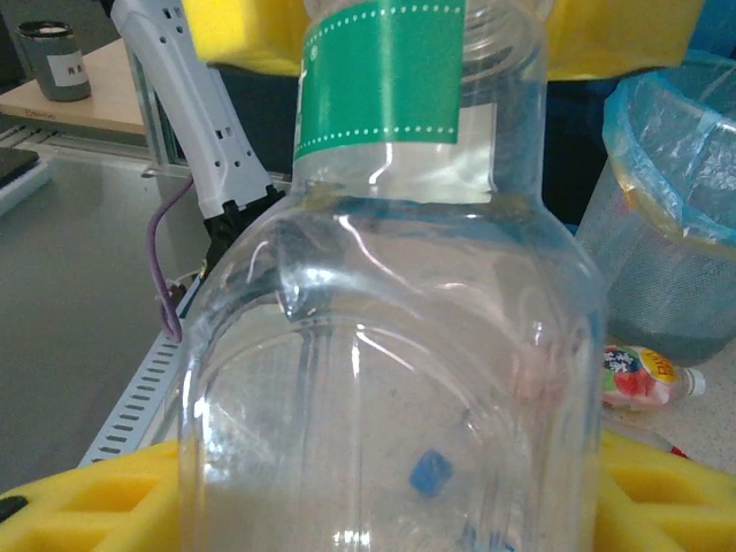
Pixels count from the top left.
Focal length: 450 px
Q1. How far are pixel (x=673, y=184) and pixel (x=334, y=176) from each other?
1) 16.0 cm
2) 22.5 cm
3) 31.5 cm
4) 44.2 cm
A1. 4

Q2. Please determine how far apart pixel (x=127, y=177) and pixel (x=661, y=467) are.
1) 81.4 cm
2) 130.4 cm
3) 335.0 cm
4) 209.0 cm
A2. 1

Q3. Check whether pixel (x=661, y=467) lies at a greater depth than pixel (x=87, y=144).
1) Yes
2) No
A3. 2

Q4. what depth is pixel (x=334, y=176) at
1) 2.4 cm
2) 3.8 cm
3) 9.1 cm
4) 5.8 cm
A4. 4

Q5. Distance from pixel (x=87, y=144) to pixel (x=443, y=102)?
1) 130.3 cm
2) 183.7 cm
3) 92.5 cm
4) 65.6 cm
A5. 3

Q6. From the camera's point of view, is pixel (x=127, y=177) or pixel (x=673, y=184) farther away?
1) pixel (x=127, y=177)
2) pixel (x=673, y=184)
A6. 1

